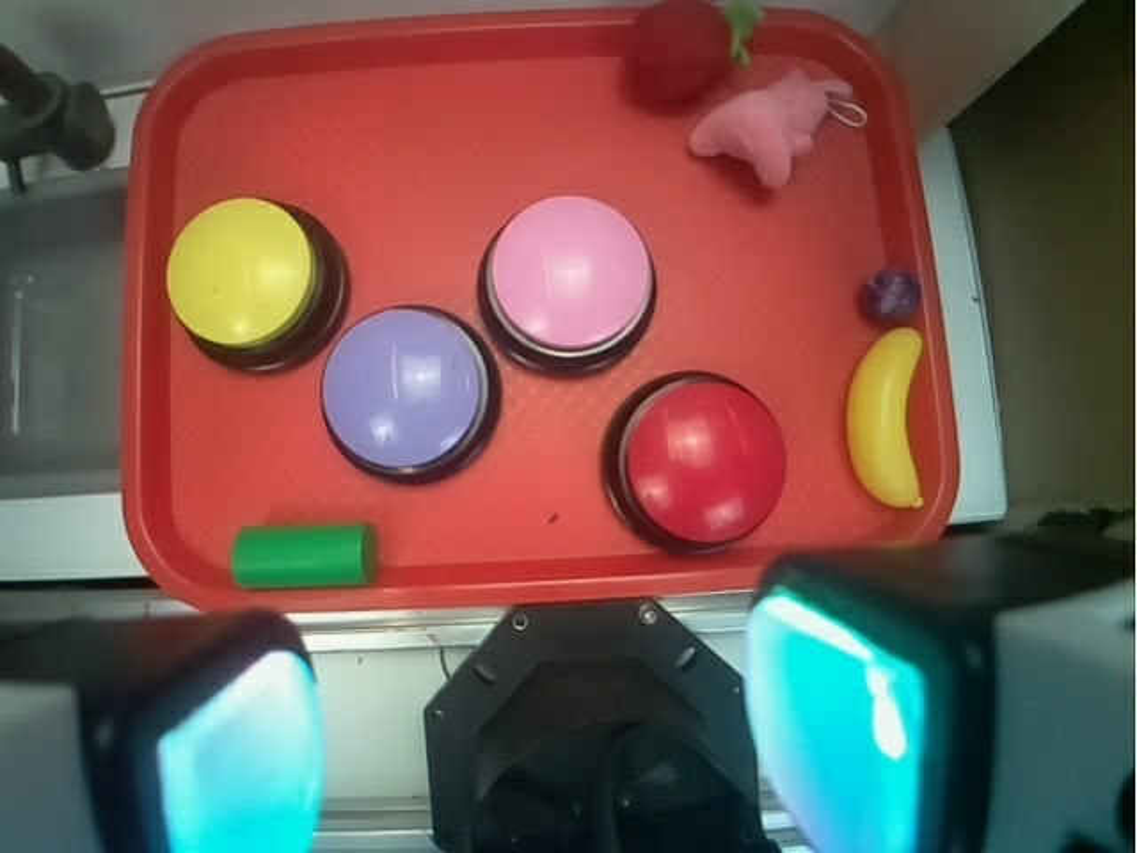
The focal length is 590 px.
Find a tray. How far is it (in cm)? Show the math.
Pixel: (409, 132)
Opposite edges: (127, 327), (934, 288)
Span in pixels = sqrt((934 - 127)**2 + (327 - 288)**2) = 808 px
Real span ~ 40.6 cm
Depth = focal length * real span / span in pixels = 590 * 40.6 / 808 = 29.6 cm
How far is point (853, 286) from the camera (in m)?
0.300
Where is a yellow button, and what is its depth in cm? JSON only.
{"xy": [242, 258], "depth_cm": 26.2}
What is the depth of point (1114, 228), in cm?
23.0
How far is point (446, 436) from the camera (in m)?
0.256
